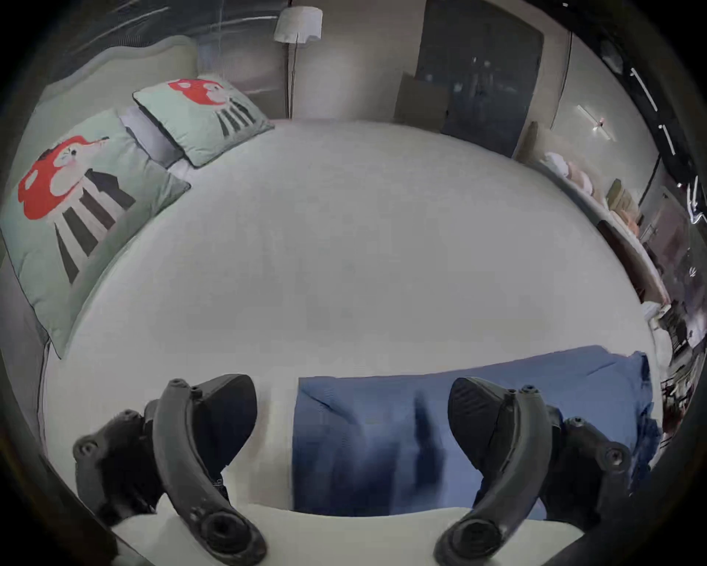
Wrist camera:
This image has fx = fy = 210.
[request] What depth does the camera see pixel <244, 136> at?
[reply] About 50.4 centimetres.
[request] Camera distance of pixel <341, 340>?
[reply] 16.3 centimetres.
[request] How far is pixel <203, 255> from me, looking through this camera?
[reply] 21.0 centimetres, roughly.
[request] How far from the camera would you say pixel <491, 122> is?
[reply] 163.1 centimetres, roughly.
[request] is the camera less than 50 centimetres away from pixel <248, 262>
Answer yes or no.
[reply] Yes.
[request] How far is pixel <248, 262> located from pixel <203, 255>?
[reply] I'd say 6.8 centimetres.
